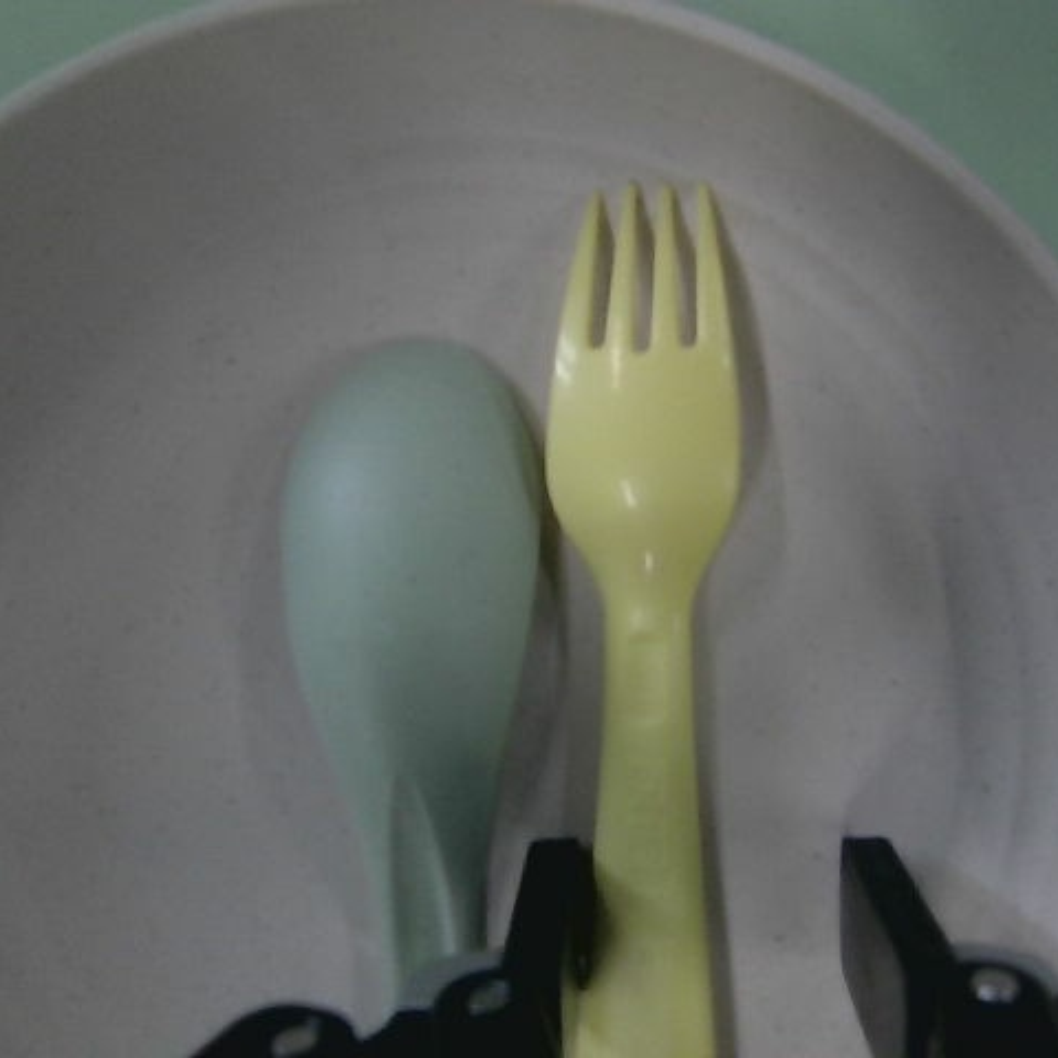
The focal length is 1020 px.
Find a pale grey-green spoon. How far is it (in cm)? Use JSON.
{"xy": [408, 571], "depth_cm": 14.1}
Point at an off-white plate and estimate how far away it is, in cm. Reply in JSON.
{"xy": [1026, 554], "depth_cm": 15.0}
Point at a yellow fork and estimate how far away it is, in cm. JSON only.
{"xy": [646, 439], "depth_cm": 14.3}
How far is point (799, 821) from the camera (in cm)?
15.5
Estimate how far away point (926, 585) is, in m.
0.154
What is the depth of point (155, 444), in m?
0.150
